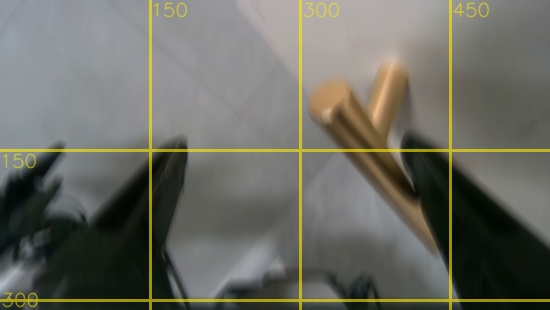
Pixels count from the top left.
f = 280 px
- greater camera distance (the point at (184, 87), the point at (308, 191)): the point at (308, 191)
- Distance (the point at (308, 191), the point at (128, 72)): 60 cm
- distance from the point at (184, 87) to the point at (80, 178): 29 cm
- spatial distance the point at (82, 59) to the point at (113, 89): 7 cm
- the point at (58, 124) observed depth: 51 cm
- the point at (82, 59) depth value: 47 cm
